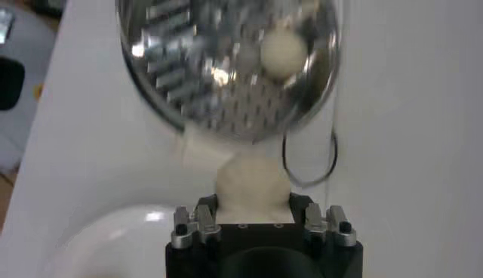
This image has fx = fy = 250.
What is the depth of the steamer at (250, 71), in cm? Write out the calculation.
True span ≈ 27.6 cm
Endpoints: (130, 71), (337, 71)
Apparent span = 337 − 130 = 207 px
Distance = focal length × true span ÷ apparent span = 250 × 27.6 ÷ 207 = 33.3 cm
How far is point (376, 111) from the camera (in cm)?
51.2
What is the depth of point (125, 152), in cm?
45.2
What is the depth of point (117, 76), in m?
0.461
